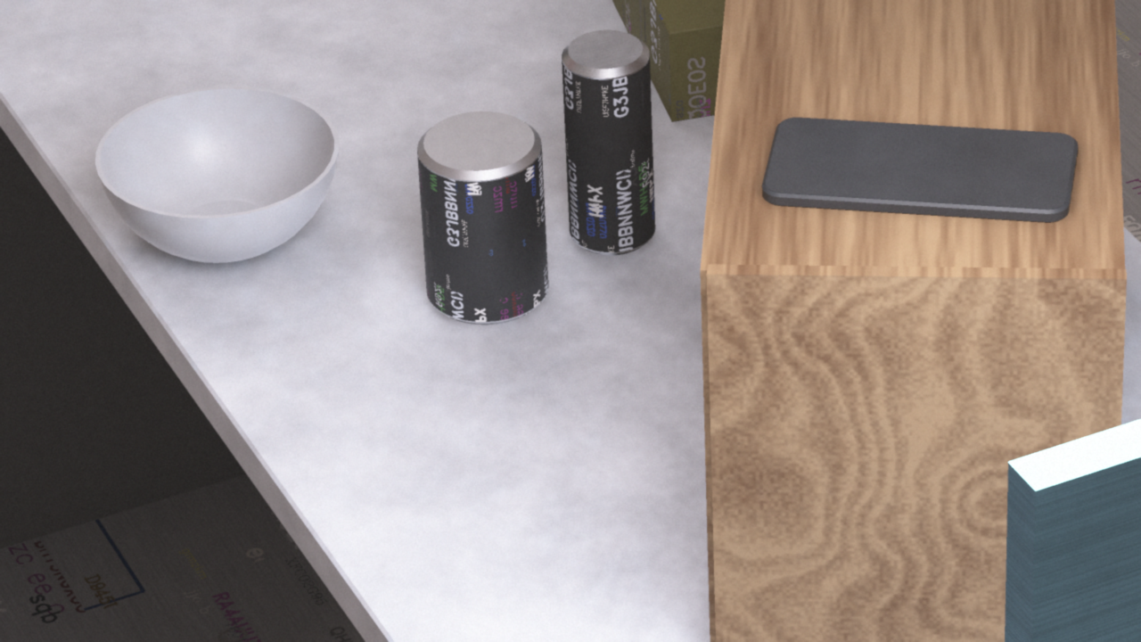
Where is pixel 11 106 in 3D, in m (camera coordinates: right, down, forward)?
(-0.363, -0.139, 3.016)

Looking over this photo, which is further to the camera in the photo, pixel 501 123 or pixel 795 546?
pixel 501 123

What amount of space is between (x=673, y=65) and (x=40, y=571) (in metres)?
1.013

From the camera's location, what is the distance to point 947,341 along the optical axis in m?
2.378

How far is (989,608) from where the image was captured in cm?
247.5

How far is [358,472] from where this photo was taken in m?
2.674

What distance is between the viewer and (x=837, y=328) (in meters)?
2.379

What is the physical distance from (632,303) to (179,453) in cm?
107.3

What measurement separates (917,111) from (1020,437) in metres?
0.194

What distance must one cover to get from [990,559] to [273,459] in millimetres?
459

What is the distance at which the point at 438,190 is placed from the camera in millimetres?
2743

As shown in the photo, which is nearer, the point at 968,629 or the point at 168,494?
the point at 968,629

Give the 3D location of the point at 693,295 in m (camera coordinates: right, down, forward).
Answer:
(0.075, -0.015, 2.809)

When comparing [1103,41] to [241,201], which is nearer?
[1103,41]

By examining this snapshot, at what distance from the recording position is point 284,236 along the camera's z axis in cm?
283.1

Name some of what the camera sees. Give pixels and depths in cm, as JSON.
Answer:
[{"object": "bowl", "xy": [218, 170], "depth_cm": 291.8}]

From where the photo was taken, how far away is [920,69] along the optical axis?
8.269 feet

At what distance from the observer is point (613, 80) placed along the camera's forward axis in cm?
277.2
